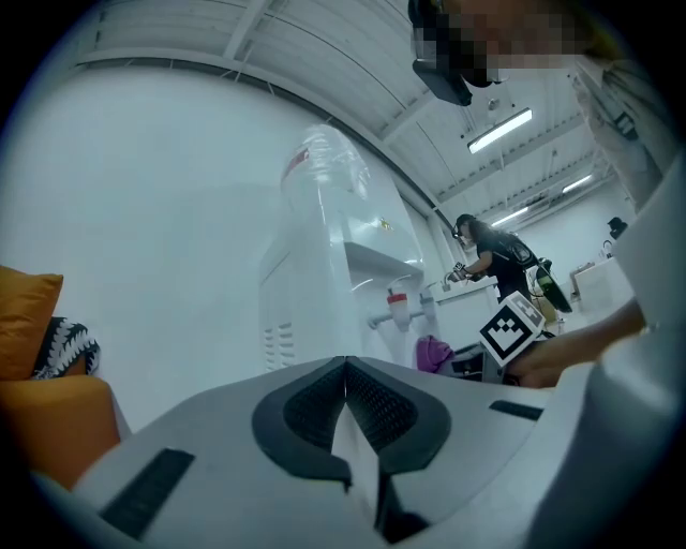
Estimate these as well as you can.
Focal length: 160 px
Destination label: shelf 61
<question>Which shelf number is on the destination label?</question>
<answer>The destination label says shelf 61.</answer>
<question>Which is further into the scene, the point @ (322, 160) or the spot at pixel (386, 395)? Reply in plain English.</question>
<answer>It's the point @ (322, 160).</answer>
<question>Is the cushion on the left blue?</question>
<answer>No, it's orange.</answer>
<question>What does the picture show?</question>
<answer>A wide-angle view from a gripper in a white room shows a tall white machine partly wrapped in plastic, orange seating on the left and people wearing gear on the right.</answer>
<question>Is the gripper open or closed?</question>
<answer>Closed, with the tips together.</answer>
